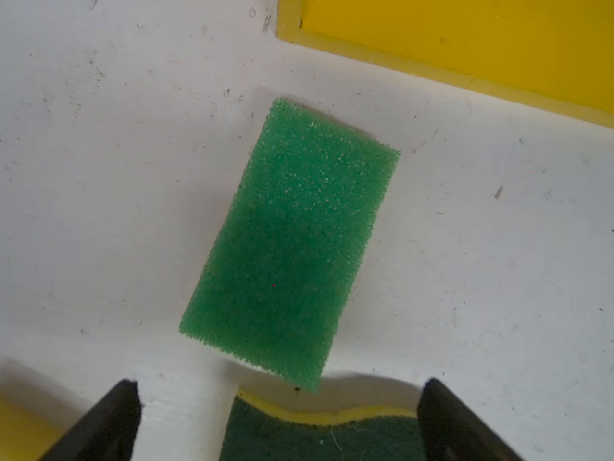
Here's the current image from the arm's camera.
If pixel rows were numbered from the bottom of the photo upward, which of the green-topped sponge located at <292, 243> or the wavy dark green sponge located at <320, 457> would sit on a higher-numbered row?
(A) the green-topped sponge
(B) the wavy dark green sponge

A

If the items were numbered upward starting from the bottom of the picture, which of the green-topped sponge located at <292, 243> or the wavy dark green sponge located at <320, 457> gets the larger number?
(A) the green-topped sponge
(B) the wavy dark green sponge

A

